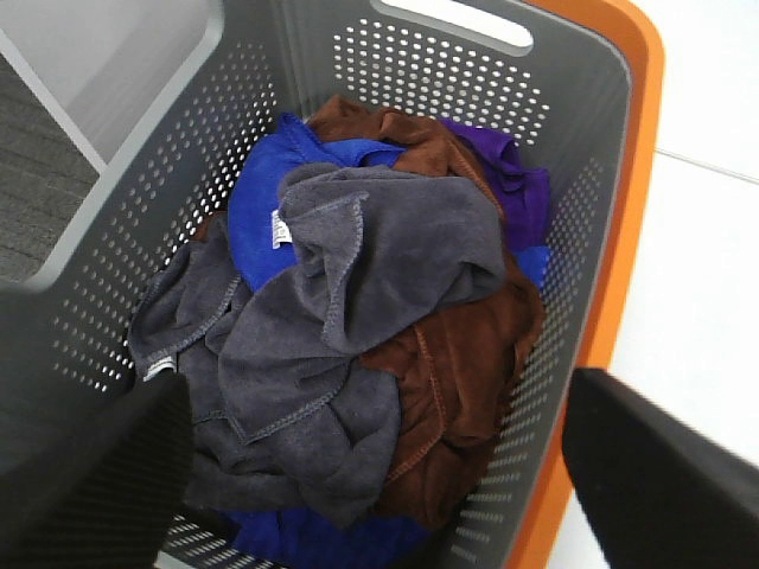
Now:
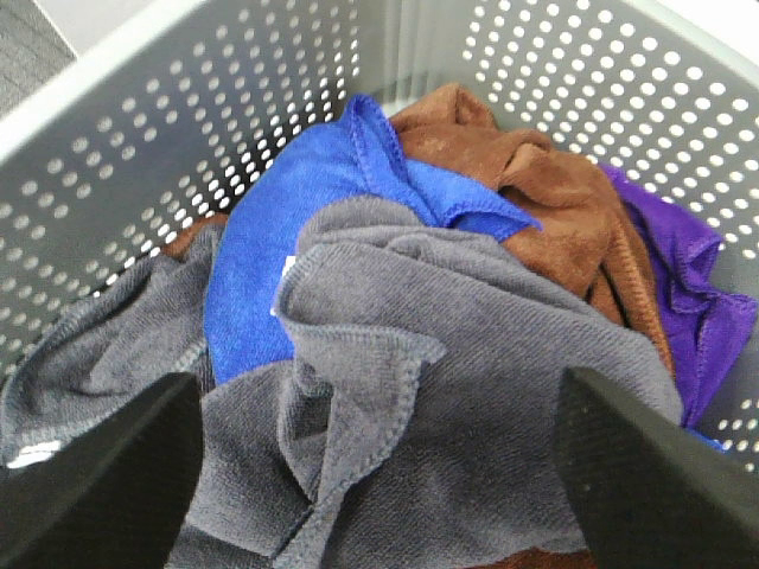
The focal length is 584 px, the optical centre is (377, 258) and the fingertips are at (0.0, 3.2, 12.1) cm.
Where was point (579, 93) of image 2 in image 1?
[409, 79]
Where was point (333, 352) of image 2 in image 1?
[318, 224]
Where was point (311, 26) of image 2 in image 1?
[246, 79]
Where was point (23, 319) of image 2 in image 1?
[123, 300]
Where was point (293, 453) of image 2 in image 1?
[312, 303]
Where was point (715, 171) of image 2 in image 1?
[505, 105]
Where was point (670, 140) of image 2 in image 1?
[477, 95]
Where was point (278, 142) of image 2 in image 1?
[240, 157]
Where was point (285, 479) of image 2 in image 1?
[312, 321]
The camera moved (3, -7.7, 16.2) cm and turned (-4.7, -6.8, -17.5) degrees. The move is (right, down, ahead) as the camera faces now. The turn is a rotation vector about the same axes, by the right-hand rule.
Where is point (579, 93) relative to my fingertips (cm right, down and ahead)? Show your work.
In image 1: (409, 79)
Lens distortion: small
Without the rotation = (409, 79) rotated by (4.7, 6.8, 17.5) degrees = (543, 52)
Disparity in y = 52 - 93 = -41 px
Pixels from centre = 52 - 258 = -206 px
Depth = (focal length · move down - pixels from centre · move ahead) / disparity = (584 · (-7.7) - (-206) · 16.2) / (-41) = (-4496.8 - (-3337.2)) / (-41) = -1159.6 / (-41) = 28.3 cm
Right of the camera = (x - centre x) · depth / focal length = (579 - 377) · 28.3 / 584 = 9.8 cm
Down from the camera = (y - centre y) · depth / focal length = (93 - 258) · 28.3 / 584 = -8.0 cm
Offset = (right, down, depth) - fingertips = (9.8, -8.0, 28.3) - (0.0, 3.2, 12.1) = (9.8, -11.2, 16.2) cm
Would closing now pinch that exact spot? no
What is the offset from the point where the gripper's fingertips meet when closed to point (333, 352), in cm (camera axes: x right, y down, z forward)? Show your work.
In image 1: (318, 224)
Lens distortion: small
Without the rotation = (318, 224) rotated by (4.7, 6.8, 17.5) degrees = (407, 171)
Disparity in y = 171 - 352 = -181 px
Pixels from centre = 171 - 258 = -87 px
Depth = (focal length · move down - pixels from centre · move ahead) / disparity = (584 · (-7.7) - (-87) · 16.2) / (-181) = (-4496.8 - (-1409.4)) / (-181) = -3087.4 / (-181) = 17.1 cm
Right of the camera = (x - centre x) · depth / focal length = (333 - 377) · 17.1 / 584 = -1.3 cm
Down from the camera = (y - centre y) · depth / focal length = (352 - 258) · 17.1 / 584 = 2.8 cm
Offset = (right, down, depth) - fingertips = (-1.3, 2.8, 17.1) - (0.0, 3.2, 12.1) = (-1.3, -0.4, 5.0) cm
Would closing now pinch that exact spot? no
